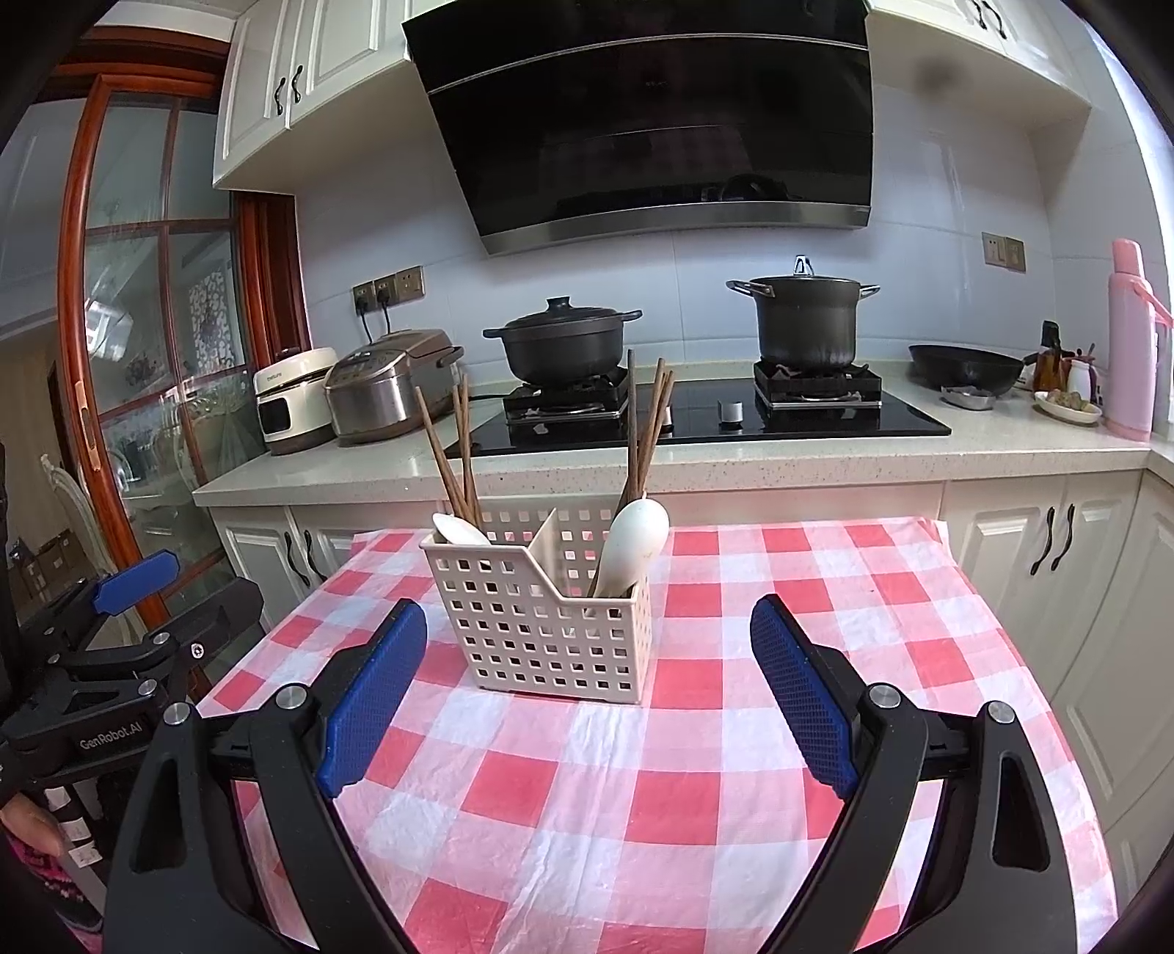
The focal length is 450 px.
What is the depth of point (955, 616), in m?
0.319
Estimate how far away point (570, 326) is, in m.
0.729
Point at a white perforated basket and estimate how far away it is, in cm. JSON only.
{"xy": [527, 627], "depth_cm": 31.6}
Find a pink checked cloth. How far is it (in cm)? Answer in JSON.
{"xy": [670, 823], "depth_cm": 22.0}
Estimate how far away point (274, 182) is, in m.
0.909
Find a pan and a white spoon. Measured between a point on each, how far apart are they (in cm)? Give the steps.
Pan: at (947, 365), depth: about 71.9 cm
White spoon: at (637, 534), depth: about 27.8 cm
Gap in the image plane: about 78.7 cm
Depth gap = 71.9 - 27.8 = 44.1 cm
Distance = sqrt(gap in the image plane^2 + depth gap^2) = sqrt(78.7^2 + 44.1^2) = 90.2 cm
